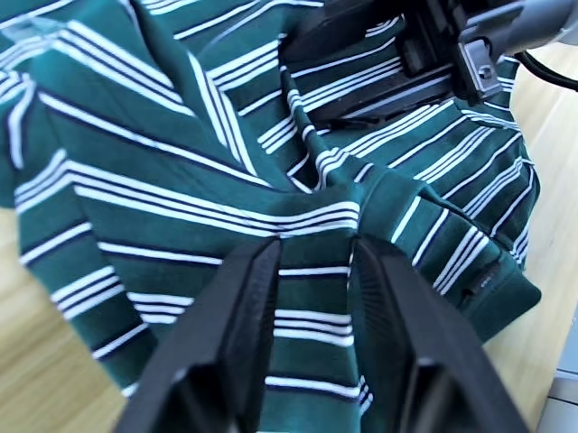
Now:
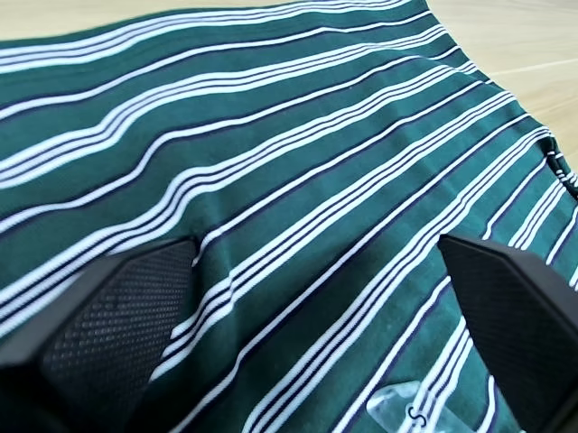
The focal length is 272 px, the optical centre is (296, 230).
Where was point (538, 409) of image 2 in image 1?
on the gripper
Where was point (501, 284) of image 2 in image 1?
on the gripper
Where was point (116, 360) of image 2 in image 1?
on the gripper
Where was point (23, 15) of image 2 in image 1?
out of view
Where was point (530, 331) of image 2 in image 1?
on the gripper
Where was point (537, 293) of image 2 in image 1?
on the gripper
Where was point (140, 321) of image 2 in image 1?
on the gripper
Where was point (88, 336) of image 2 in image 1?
on the gripper
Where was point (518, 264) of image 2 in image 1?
on the gripper
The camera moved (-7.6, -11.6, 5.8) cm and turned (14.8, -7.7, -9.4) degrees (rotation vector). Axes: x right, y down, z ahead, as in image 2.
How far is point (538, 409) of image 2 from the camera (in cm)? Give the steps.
Same point in image 1: it moves with the camera, so can't triangulate
Depth ≈ 5.7 cm
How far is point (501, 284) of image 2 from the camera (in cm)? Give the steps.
Same point in image 1: it moves with the camera, so can't triangulate
Depth ≈ 6.6 cm
